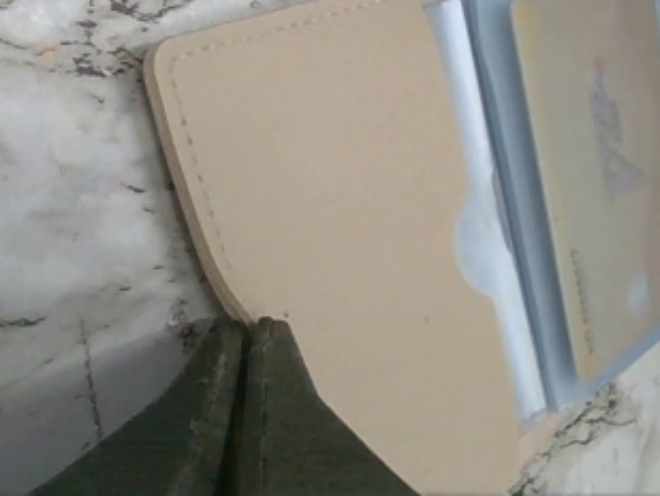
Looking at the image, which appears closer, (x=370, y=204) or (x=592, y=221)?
(x=370, y=204)

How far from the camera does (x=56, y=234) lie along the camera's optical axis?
0.133 meters

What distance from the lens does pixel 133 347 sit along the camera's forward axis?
14.2 cm

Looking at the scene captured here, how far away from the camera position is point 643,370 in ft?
0.800

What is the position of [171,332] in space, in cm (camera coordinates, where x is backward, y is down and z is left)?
(-14.7, 1.3, 2.5)

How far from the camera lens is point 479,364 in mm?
192

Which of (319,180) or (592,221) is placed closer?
(319,180)

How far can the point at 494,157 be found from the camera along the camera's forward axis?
192mm

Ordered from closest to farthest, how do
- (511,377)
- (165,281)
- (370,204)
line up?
(165,281) < (370,204) < (511,377)

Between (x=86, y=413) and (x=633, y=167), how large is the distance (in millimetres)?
147

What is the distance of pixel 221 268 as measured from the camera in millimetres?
149

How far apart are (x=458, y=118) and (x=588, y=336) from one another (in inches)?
2.58

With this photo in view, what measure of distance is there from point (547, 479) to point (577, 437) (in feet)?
0.048

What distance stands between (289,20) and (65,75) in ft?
0.138

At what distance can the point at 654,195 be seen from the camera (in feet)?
0.762

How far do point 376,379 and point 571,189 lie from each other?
0.227 ft

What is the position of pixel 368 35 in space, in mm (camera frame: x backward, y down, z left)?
(-168, -39, -7)

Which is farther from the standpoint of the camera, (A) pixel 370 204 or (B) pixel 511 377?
(B) pixel 511 377

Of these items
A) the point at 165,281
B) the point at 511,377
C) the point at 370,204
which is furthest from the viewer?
the point at 511,377

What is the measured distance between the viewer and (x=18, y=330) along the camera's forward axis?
12.9 centimetres

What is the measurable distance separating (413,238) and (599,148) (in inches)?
2.49

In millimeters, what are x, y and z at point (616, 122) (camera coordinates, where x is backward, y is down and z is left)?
(-219, -29, -67)

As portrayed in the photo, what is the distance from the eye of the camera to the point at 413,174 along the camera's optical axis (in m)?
0.176
